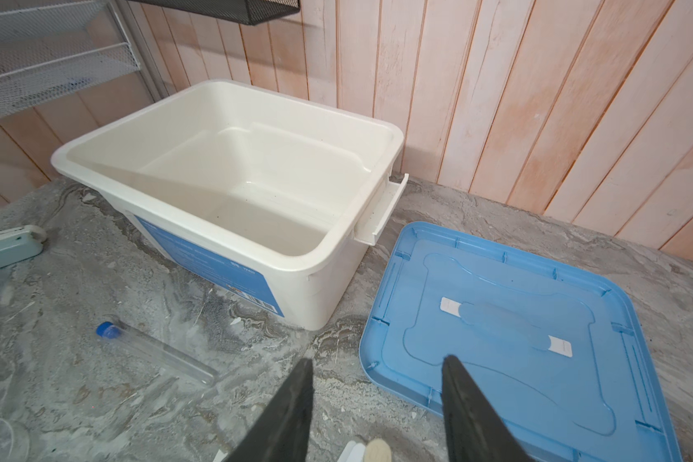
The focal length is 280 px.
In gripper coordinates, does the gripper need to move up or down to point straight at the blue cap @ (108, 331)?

down

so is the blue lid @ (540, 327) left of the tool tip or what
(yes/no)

no

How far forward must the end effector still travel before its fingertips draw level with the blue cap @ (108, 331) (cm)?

17.4 centimetres

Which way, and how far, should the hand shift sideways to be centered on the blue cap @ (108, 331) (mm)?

left: 313 millimetres

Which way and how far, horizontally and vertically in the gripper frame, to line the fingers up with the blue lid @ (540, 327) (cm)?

right: 21.9 centimetres, down: 20.2 centimetres

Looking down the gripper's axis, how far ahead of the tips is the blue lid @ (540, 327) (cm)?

19.7 centimetres

